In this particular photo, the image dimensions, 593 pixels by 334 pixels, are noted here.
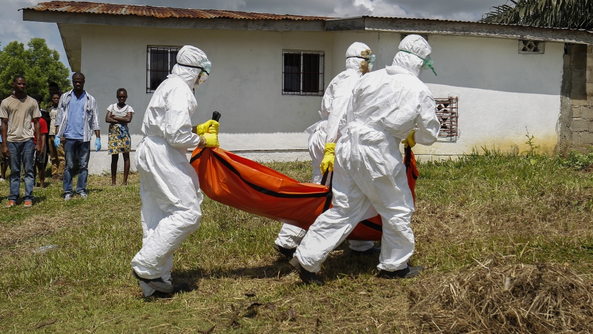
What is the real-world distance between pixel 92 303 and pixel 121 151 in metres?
5.40

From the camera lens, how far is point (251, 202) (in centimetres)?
450

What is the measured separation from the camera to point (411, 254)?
4328 mm

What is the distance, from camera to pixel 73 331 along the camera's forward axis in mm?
3801

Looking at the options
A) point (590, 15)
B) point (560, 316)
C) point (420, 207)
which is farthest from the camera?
point (590, 15)

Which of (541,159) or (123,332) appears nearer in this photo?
(123,332)

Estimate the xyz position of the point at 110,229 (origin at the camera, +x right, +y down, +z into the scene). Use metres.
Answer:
(-2.18, 0.74, 6.40)

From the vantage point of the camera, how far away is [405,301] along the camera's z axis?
3.89m

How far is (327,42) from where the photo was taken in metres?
11.8

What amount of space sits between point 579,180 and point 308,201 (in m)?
4.75

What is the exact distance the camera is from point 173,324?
3799 mm

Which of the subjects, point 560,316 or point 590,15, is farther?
point 590,15

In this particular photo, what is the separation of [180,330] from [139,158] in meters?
1.37

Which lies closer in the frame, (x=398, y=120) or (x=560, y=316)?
(x=560, y=316)

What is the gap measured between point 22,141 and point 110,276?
3956 millimetres

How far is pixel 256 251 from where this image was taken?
541 centimetres

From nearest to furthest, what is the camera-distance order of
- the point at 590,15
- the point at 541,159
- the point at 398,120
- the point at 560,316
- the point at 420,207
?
the point at 560,316 → the point at 398,120 → the point at 420,207 → the point at 541,159 → the point at 590,15

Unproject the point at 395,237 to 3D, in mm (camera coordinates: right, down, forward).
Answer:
(783, 556, 4309)

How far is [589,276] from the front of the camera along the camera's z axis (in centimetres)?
395

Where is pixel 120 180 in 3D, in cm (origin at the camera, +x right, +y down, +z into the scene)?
(-335, 25, 1035)

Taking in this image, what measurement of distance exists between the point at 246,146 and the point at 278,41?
91.9 inches

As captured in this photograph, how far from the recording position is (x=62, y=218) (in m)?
7.18

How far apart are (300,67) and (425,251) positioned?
7502 mm
